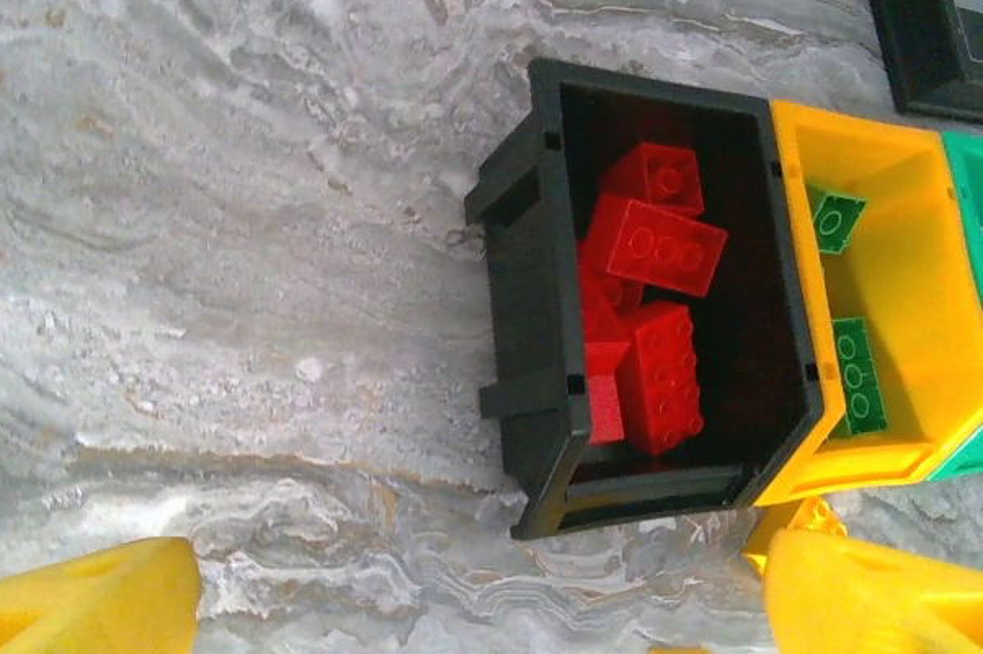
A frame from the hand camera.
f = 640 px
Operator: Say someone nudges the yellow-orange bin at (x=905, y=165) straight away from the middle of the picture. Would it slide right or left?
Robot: Right
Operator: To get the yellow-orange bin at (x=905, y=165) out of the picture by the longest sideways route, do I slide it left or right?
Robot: Left
